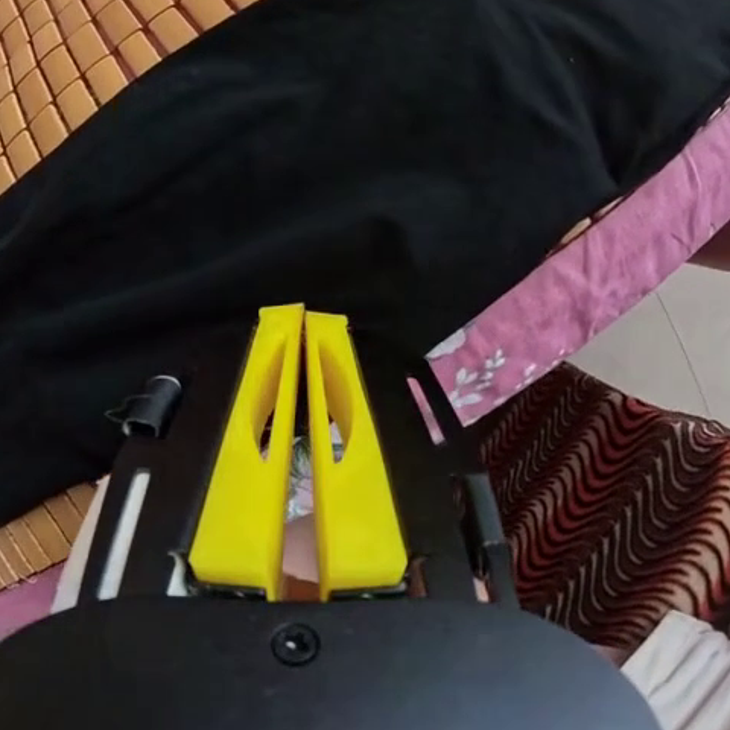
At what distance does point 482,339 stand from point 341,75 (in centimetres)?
19.0

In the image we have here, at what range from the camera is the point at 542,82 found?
8.85 inches

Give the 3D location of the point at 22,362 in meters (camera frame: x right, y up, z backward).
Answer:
(-0.254, -0.006, -0.255)

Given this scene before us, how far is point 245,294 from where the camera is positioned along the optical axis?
0.802 feet

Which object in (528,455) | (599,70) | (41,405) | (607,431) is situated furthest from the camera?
(528,455)

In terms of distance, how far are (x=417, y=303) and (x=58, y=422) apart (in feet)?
0.851

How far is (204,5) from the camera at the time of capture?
0.234 metres

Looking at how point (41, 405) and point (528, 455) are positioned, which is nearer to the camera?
point (41, 405)

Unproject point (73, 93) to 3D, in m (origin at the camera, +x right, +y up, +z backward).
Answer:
(-0.228, 0.211, -0.241)

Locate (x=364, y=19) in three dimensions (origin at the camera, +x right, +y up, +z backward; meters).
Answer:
(0.006, 0.227, -0.225)

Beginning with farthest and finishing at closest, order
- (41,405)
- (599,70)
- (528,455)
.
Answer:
(528,455) > (41,405) > (599,70)

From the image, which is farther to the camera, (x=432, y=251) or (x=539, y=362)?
(x=539, y=362)

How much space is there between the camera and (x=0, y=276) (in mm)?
246

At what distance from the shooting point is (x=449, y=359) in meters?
0.266

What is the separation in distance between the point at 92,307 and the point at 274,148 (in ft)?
0.521

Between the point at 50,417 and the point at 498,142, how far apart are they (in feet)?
1.163

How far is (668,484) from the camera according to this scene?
1.088 feet

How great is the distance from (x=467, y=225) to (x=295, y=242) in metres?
0.102

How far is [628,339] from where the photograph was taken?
3.062ft

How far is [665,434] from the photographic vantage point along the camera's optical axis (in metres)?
0.365

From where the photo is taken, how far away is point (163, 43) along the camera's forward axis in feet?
0.781

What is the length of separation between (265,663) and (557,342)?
28.3 centimetres

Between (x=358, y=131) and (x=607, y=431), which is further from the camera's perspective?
(x=607, y=431)
